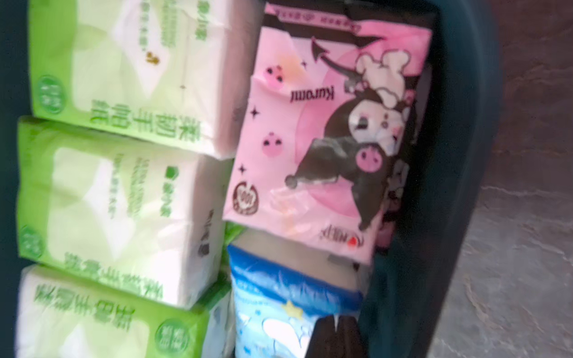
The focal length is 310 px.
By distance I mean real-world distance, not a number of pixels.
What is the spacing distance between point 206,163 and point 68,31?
0.058 meters

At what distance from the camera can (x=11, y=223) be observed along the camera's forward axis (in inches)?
5.19

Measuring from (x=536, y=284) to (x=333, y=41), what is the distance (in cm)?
14.0

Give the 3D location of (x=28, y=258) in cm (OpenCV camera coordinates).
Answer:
(-9.4, 2.7, 13.3)

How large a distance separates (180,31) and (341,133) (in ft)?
0.181

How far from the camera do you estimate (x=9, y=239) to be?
5.24 inches

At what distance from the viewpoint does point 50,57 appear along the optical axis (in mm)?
111

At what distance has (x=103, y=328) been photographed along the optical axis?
124 mm

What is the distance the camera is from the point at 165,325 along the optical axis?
0.387ft

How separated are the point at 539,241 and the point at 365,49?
0.120 m

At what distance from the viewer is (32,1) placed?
11.0 cm

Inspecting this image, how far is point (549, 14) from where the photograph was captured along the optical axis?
0.358ft

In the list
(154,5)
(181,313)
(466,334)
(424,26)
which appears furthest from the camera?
(466,334)

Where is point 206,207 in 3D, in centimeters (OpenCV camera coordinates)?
(-2.6, 0.9, 11.0)

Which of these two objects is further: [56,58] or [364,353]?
[56,58]

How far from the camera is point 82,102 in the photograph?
0.363 feet

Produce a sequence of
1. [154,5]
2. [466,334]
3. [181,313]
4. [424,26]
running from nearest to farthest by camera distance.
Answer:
[424,26] → [154,5] → [181,313] → [466,334]

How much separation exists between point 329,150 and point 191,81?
46mm

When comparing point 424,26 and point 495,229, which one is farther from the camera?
point 495,229

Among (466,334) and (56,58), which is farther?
(466,334)

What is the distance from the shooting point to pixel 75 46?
107 mm

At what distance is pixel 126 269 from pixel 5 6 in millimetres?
90

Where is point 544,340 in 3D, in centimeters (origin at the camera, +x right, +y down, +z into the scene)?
(12.3, 7.2, 13.1)
